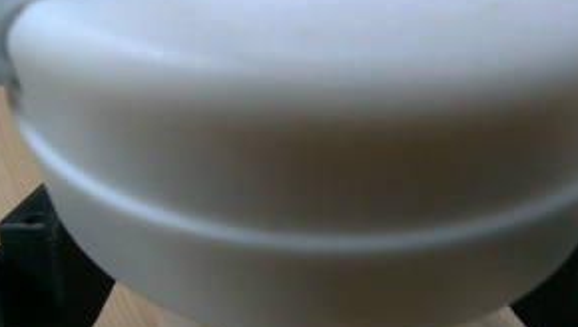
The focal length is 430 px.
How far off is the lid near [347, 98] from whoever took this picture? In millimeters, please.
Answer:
about 38 mm
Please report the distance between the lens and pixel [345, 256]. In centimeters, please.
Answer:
about 5 cm
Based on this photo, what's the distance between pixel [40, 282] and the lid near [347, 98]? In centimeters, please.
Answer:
about 6 cm
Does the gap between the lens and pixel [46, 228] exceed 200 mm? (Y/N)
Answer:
N
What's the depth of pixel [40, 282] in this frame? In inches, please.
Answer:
about 3 in
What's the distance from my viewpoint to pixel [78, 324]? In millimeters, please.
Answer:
about 72 mm
